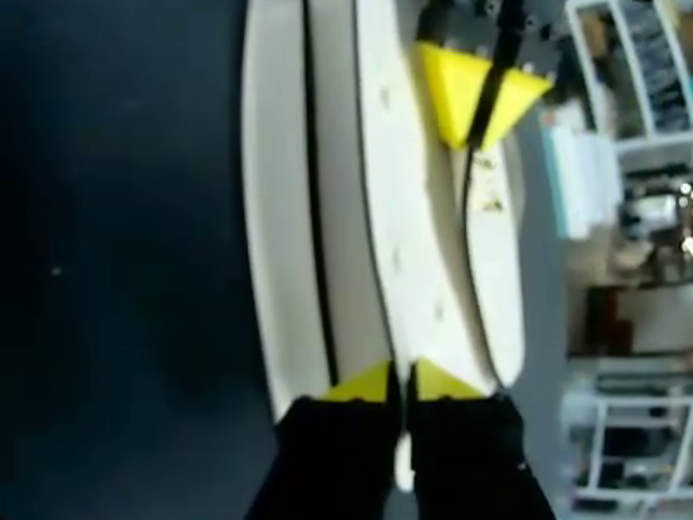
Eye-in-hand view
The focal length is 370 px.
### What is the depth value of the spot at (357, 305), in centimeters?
13.1 centimeters

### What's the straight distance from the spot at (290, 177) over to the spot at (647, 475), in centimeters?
459.0 centimeters

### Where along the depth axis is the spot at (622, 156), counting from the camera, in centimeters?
215.0 centimeters

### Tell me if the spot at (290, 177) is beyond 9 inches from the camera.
no

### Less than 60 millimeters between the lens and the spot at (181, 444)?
no

